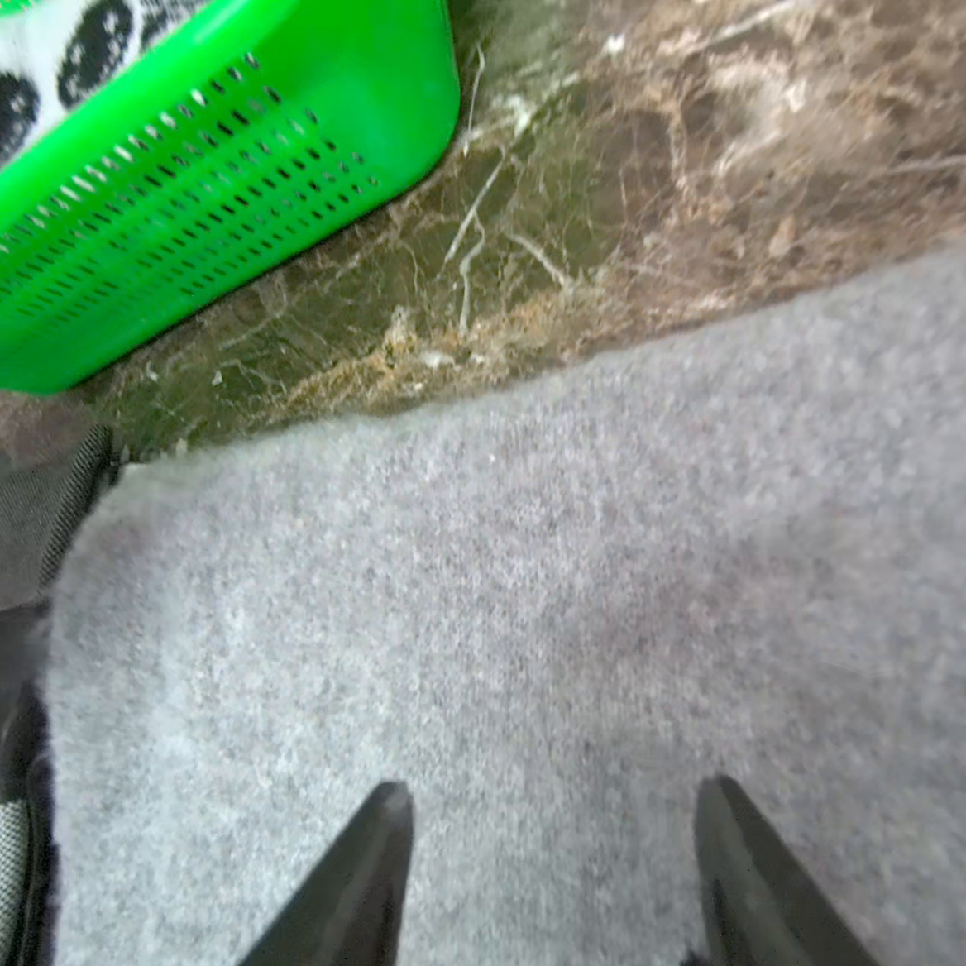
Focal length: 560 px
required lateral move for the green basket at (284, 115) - Left.
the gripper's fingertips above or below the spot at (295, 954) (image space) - Above.
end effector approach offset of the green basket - 15.6 cm.
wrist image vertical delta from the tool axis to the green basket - Up: 11.2 cm.
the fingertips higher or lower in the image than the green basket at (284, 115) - Lower.
